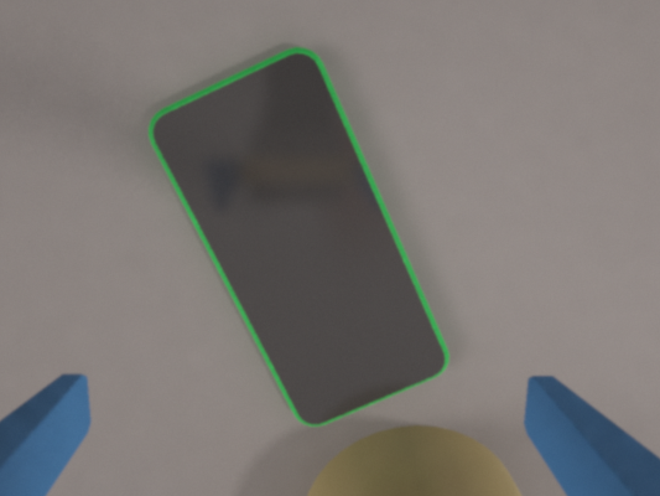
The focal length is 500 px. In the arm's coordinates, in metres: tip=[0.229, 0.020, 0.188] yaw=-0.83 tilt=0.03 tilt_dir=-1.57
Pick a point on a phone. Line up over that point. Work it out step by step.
Phone: at (301, 236)
Where the gripper would land: (303, 253)
Error right in the image ≈ 0.000 m
Error up in the image ≈ 0.007 m
Image right, in the arm's axes = (cos(yaw), sin(yaw)) = (cos(-0.83), sin(-0.83)) = (0.675, -0.738)
Image up, in the arm's axes = (-sin(yaw), cos(yaw)) = (0.738, 0.675)
Move = error right × image right + error up × image up = 0.000 × (0.675, -0.738) + 0.007 × (0.738, 0.675) = (0.005, 0.005) m
Target = tip + move = (0.229, 0.020) + (0.005, 0.005) = (0.234, 0.025) m
Length of the move = √(0.005² + 0.005²) = 0.007 m
Lined up to begin with (within 0.02 m)? 0.007 < 0.02, so yes
